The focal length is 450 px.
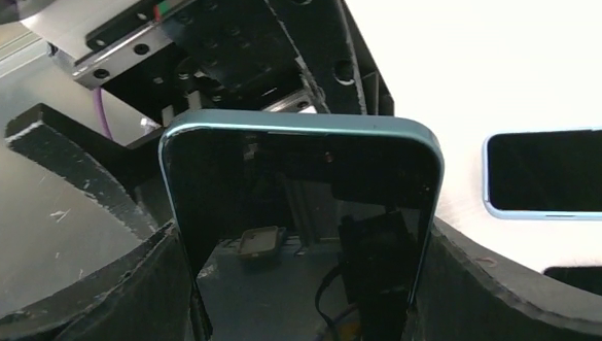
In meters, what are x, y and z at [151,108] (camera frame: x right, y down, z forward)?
(-0.066, -0.027, 0.198)

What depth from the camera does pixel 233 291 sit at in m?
0.135

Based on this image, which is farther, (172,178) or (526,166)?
(526,166)

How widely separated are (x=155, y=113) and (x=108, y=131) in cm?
37.9

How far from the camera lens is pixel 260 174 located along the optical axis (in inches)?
4.44

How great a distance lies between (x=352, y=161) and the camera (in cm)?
11.0

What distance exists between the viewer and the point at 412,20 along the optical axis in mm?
465

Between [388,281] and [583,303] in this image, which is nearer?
[583,303]

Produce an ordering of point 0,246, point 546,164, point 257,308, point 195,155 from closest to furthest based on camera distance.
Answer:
point 195,155, point 257,308, point 546,164, point 0,246

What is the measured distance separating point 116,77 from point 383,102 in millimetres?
115

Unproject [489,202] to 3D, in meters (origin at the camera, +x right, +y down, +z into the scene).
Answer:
(0.151, 0.026, 0.353)

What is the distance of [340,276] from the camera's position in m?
0.130

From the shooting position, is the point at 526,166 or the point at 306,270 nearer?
the point at 306,270

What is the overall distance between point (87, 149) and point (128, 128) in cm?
39.2

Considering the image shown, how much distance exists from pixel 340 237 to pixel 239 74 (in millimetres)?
96

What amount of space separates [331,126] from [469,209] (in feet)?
0.962

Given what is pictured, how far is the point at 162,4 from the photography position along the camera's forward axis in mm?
156

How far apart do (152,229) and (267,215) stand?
0.091 m

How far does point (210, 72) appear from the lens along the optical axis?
18.2cm

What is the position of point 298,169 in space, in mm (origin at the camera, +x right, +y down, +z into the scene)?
(0, 0, 112)

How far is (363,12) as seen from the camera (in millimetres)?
491

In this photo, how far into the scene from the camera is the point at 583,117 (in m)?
0.365

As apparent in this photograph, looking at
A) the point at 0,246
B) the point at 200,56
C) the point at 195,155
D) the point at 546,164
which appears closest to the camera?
the point at 195,155
